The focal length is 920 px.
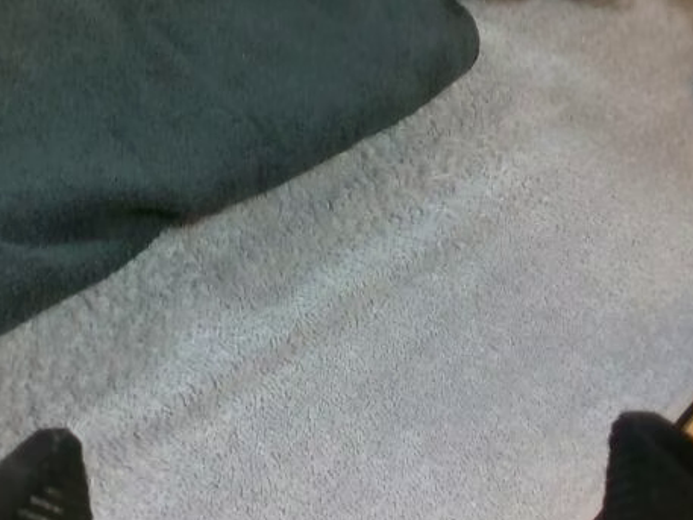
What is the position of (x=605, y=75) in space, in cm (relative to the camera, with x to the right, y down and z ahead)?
(14.1, -10.1, 51.1)

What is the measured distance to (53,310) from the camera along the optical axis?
0.317m

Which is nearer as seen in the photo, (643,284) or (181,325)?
(181,325)

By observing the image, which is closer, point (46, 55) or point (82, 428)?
point (82, 428)

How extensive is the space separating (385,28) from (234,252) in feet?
0.443

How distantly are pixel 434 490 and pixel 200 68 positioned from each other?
7.68 inches

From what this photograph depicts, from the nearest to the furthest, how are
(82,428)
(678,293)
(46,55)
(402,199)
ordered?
(82,428), (46,55), (402,199), (678,293)

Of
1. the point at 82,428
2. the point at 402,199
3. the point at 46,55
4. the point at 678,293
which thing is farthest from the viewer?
the point at 678,293

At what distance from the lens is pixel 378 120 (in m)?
0.412

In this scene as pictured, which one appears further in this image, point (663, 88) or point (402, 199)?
point (663, 88)

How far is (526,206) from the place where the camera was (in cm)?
44.5

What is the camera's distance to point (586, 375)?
0.425 metres

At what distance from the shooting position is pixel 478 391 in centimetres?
39.2

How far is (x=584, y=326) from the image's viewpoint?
0.435m

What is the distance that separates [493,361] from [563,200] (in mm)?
102

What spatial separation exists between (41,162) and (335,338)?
0.130m

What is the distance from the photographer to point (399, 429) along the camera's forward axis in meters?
0.367

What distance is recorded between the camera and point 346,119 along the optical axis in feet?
1.313

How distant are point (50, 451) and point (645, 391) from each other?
1.273 feet

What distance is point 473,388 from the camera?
1.285 feet

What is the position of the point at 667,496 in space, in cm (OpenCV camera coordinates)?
(2.9, 2.2, 8.6)

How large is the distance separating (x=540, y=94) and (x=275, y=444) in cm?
24.3

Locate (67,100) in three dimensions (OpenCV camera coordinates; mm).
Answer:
(-106, -60, 348)
